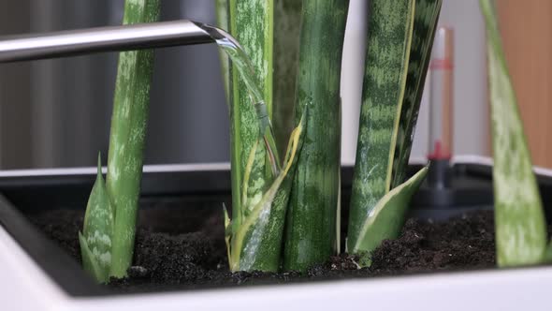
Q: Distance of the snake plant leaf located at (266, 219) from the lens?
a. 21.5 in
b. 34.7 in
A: a
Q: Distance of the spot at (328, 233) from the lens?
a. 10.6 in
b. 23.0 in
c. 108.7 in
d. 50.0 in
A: b
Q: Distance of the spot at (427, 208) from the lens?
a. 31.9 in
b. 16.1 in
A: a
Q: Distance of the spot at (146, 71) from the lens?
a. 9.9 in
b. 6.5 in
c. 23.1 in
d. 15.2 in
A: c
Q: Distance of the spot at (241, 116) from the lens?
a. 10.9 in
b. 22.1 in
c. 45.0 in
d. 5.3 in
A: b
